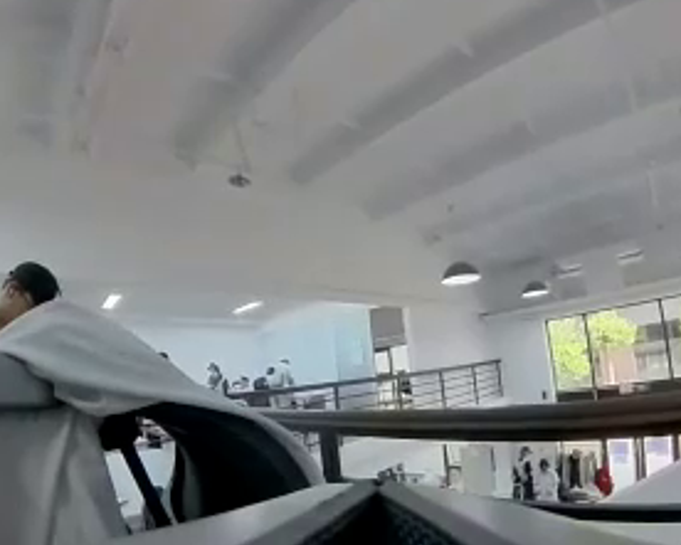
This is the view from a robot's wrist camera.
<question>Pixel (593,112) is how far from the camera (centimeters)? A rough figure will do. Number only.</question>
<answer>326</answer>
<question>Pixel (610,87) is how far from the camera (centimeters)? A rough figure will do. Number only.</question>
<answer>293</answer>
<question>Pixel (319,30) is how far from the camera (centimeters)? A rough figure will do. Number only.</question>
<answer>266</answer>
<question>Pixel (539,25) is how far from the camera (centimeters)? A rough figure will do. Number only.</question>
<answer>253</answer>
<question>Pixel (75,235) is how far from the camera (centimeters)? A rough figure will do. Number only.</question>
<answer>362</answer>
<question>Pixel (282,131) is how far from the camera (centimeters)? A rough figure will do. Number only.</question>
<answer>377</answer>
